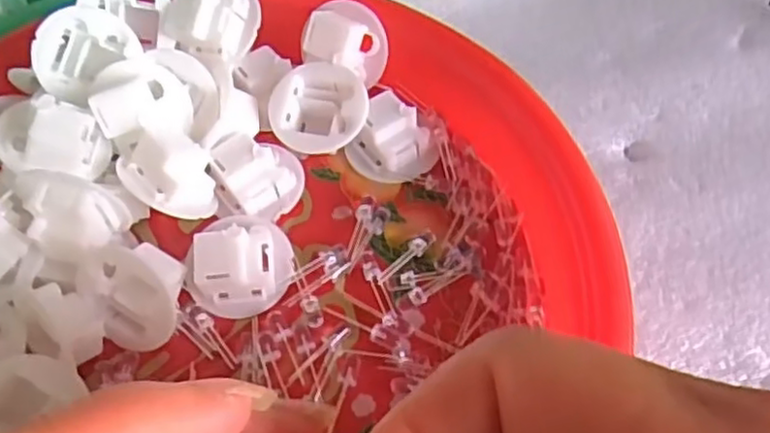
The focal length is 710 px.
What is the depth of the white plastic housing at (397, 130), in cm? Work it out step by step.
Edge pixels: (369, 109), (438, 159)
Physical span: about 2.8 cm
Apparent span = sqrt((438 - 369)^2 + (159 - 109)^2) = 85 px
Depth = focal length * physical span / apparent span = 710 * 2.8 / 85 = 23.4 cm
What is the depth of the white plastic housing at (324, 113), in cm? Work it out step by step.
Edge pixels: (268, 108), (369, 108)
Physical span: about 3.5 cm
Apparent span = 369 - 268 = 101 px
Depth = focal length * physical span / apparent span = 710 * 3.5 / 101 = 24.6 cm
